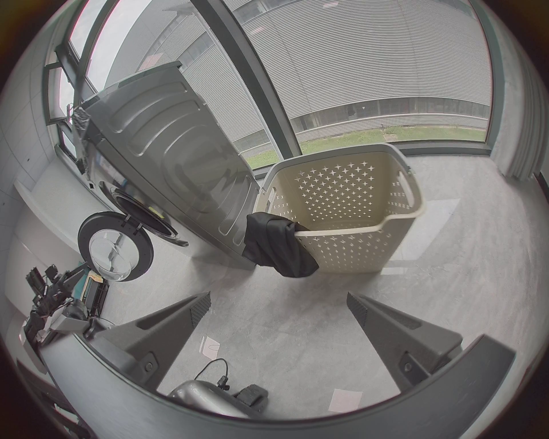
Please tell me the depth of the surface at x=394, y=279 as seen from the camera. I need it in cm. Just the number.
40.7
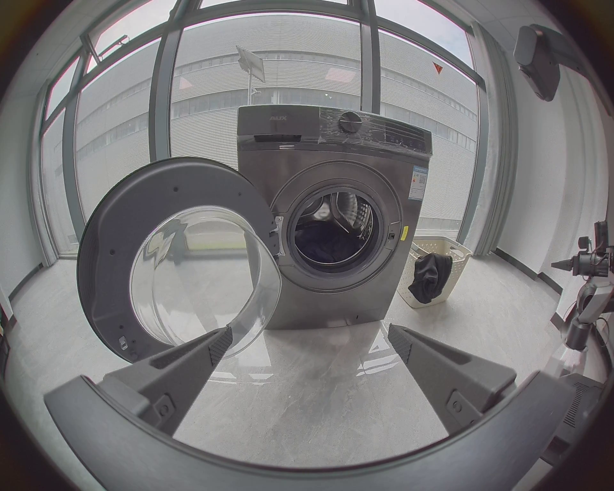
Please tell me the depth of the surface at x=304, y=168 as seen from the camera. I need it in cm. Just the number.
42.6
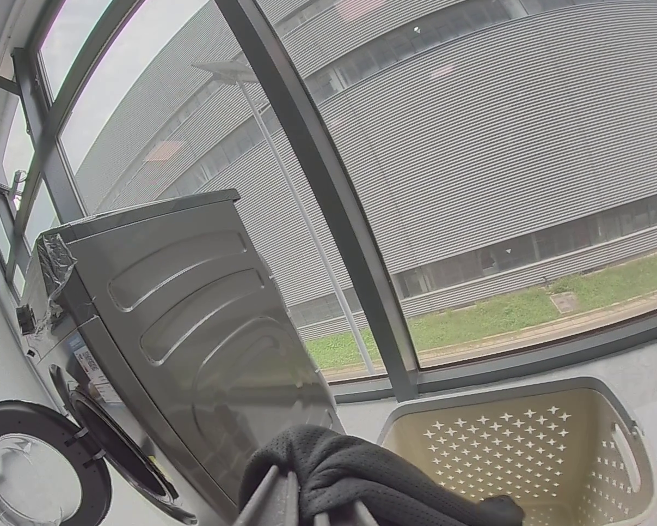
Please tell me the depth of the surface at x=210, y=146 as seen from the camera. I need it in cm. Just the number.
97.9
